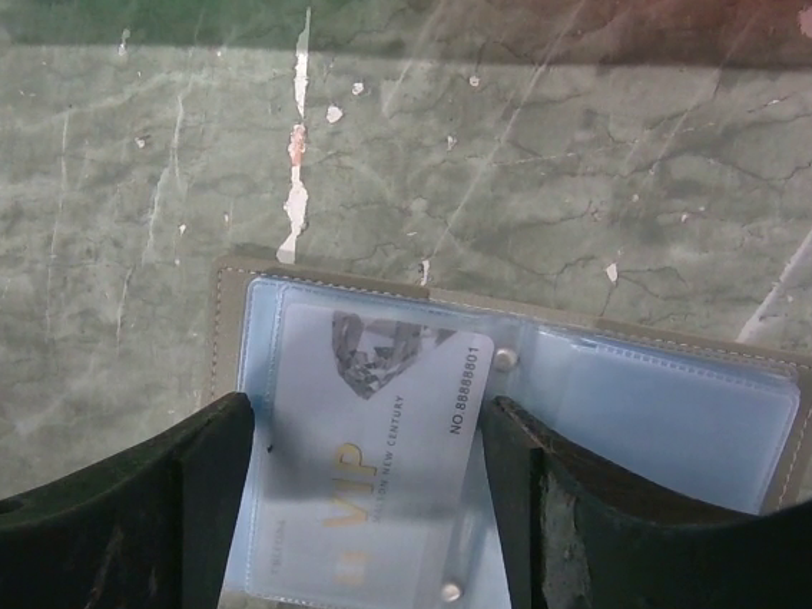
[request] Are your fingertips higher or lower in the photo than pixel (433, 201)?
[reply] The fingertips are lower in the photo.
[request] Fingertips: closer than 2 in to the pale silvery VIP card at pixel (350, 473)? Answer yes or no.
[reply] yes
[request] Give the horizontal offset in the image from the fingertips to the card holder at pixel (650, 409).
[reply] My estimate is 2.8 in to the right.
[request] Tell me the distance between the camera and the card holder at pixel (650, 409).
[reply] 5.6 in or so.
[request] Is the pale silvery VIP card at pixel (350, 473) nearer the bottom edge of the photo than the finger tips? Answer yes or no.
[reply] Yes.
